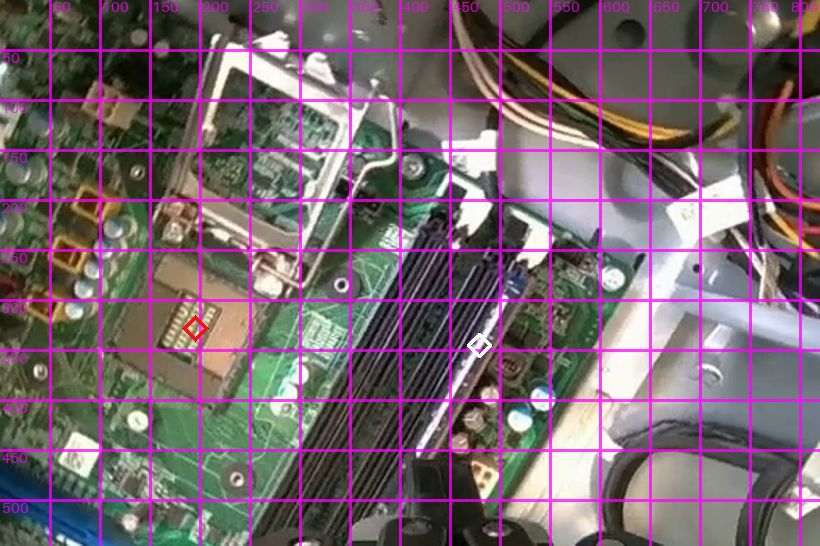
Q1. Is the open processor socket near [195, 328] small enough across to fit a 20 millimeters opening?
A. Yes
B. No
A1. B. No

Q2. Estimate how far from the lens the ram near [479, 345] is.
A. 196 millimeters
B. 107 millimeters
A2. A. 196 millimeters

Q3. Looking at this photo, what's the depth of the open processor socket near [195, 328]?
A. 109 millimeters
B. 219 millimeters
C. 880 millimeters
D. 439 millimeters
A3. B. 219 millimeters

